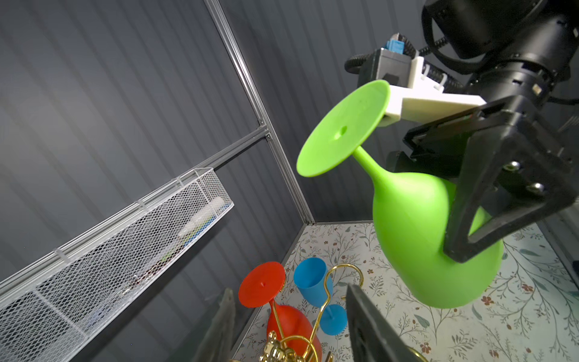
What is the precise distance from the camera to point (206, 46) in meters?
0.681

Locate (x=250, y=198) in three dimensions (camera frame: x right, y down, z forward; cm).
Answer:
(-14.5, 5.9, 75.0)

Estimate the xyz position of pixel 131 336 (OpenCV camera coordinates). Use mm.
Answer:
(-337, 309, 431)

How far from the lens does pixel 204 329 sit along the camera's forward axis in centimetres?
6.8

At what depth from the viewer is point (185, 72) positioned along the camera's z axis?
605 millimetres

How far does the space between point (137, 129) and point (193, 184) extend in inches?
7.83

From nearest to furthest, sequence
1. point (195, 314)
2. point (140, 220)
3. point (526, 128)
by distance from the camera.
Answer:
1. point (526, 128)
2. point (140, 220)
3. point (195, 314)

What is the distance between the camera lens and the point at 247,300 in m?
0.286

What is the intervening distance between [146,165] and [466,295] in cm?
60.2

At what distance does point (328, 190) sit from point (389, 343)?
2.719 feet

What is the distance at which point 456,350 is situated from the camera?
1.259 feet

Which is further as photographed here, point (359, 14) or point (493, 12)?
point (359, 14)

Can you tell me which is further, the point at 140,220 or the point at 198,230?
the point at 198,230

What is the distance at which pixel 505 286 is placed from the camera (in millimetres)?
431

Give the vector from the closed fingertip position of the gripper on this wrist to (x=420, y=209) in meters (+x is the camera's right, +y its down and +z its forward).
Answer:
(0.091, -0.033, 0.046)

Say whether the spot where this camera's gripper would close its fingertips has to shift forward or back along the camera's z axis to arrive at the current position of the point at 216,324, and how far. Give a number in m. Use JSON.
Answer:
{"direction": "back", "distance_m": 0.023}

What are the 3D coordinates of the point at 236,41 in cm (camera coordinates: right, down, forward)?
(-19.6, -48.3, 74.8)

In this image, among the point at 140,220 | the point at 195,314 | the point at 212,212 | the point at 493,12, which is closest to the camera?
the point at 493,12

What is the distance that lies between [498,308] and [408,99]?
514 mm

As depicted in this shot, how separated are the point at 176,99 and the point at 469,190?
26.08 inches

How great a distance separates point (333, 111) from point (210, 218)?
1.327 feet

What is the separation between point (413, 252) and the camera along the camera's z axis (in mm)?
147

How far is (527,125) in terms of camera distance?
0.386 ft

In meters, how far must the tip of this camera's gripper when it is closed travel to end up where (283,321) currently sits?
0.270

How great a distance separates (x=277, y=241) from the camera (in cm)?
83.6

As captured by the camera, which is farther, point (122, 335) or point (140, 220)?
point (122, 335)

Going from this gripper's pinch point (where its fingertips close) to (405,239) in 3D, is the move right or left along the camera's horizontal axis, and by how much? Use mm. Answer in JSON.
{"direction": "right", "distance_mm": 85}
